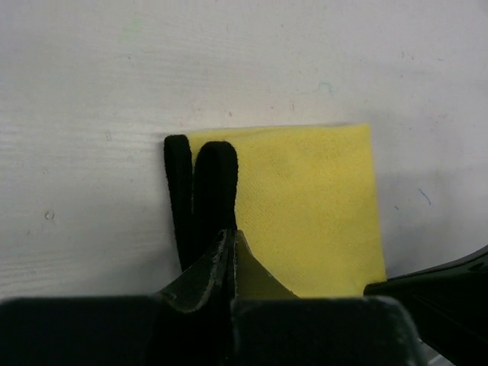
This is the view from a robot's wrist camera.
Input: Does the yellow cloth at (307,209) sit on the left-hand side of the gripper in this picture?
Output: no
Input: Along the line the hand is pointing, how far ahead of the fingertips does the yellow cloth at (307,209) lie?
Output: approximately 4.5 cm
